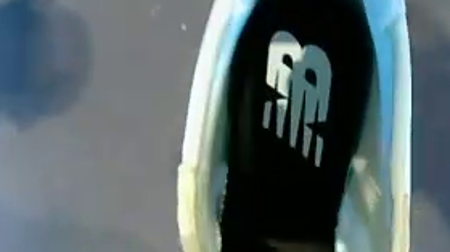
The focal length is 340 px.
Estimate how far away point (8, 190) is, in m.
0.212
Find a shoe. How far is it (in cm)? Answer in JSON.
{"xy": [294, 172], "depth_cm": 14.9}
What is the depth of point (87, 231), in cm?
21.4
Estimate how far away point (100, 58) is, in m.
0.188
